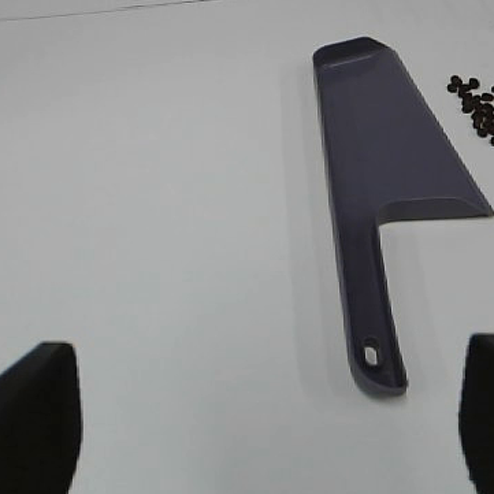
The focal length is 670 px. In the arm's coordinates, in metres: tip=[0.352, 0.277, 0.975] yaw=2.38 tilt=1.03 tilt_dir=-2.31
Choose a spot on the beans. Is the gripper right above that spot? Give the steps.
Beans: at (482, 112)
Where the gripper would land: below the picture
Gap right in the picture ≈ 0.160 m
Gap up in the picture ≈ 0.318 m
Picture right, in the arm's axes = (cos(yaw), sin(yaw)) = (cos(2.38), sin(2.38)) = (-0.724, 0.690)
Picture up, in the arm's axes = (-sin(yaw), cos(yaw)) = (-0.690, -0.724)
Move = gap right × picture right + gap up × picture up = 0.160 × (-0.724, 0.690) + 0.318 × (-0.690, -0.724) = (-0.335, -0.120) m
Target = tip + move = (0.352, 0.277) + (-0.335, -0.120) = (0.017, 0.157) m
Distance to move = √((-0.335)² + (-0.120)²) = 0.356 m
Lined up (within 0.02 m)? 0.356 ≥ 0.02, so no
